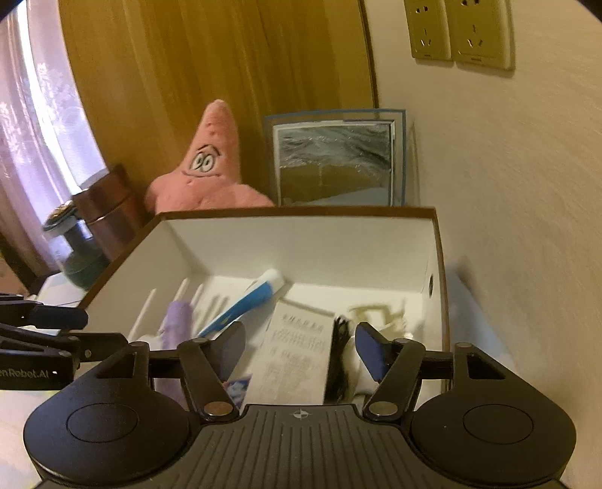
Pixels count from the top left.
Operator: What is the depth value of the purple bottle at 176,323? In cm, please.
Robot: 26.2
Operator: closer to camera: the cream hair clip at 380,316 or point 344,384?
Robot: point 344,384
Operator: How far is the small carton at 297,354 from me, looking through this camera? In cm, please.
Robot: 22.8
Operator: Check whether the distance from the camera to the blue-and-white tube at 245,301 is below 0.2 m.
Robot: no
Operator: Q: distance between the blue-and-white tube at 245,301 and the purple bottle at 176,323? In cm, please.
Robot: 8.8
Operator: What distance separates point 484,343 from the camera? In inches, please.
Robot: 9.6
